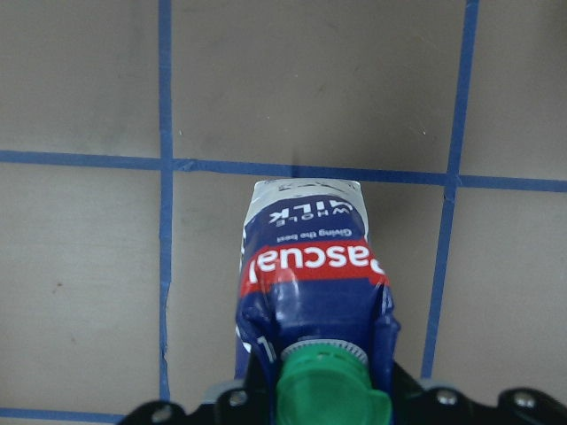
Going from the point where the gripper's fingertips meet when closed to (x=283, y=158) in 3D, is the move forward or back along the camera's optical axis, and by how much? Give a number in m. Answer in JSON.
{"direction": "forward", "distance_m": 0.180}

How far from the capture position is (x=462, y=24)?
0.321 meters

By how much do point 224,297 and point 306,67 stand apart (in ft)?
0.673

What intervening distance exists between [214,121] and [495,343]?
316 mm

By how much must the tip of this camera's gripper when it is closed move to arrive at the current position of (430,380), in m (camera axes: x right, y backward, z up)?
(0.121, -0.217, -0.096)

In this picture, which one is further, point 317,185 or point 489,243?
point 489,243

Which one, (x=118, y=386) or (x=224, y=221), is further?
(x=118, y=386)

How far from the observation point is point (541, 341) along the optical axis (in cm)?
37.1

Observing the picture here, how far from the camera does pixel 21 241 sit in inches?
13.90

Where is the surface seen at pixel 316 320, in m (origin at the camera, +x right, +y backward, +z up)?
(0.010, -0.137, -0.036)

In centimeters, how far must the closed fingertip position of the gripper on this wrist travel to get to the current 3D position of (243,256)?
5.8

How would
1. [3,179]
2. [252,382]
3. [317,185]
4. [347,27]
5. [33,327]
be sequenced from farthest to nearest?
[33,327]
[3,179]
[347,27]
[317,185]
[252,382]

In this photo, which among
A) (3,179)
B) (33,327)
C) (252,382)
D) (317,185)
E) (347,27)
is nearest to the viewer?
(252,382)

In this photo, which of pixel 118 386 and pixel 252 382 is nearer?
pixel 252 382

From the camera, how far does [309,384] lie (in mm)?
122

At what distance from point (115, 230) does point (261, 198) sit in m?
0.192

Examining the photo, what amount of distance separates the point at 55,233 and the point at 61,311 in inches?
2.80

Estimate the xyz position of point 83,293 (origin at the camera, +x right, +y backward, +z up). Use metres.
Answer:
(-0.177, -0.362, -0.071)

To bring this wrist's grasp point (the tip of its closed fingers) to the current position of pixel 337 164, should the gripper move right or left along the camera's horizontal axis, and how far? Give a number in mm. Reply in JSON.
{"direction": "right", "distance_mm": 32}

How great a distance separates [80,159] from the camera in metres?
0.340

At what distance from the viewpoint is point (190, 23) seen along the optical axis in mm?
320

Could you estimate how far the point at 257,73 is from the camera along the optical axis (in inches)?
12.90

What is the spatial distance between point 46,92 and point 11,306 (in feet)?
0.626

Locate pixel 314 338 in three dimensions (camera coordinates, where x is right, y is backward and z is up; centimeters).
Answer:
(1.0, -13.7, -4.2)

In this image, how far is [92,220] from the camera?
35.0 cm

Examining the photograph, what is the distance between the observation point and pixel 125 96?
331 mm

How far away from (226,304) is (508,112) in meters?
0.286
